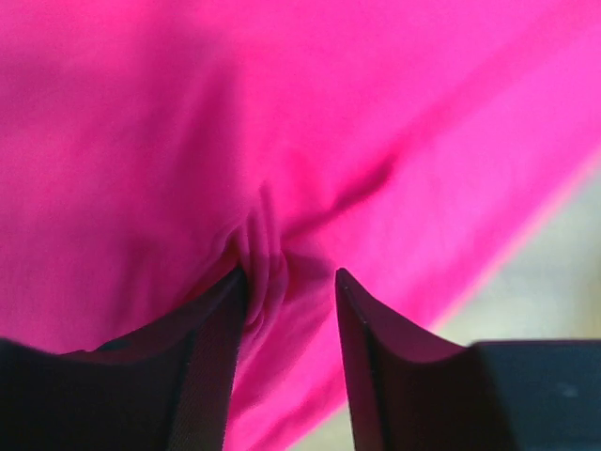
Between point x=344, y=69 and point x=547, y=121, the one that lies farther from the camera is point x=547, y=121.
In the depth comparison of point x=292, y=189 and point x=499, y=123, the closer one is point x=292, y=189.
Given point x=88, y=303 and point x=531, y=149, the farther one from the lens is point x=531, y=149.
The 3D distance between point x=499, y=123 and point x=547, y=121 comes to 3 cm.
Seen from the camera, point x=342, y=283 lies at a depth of 13 cm.
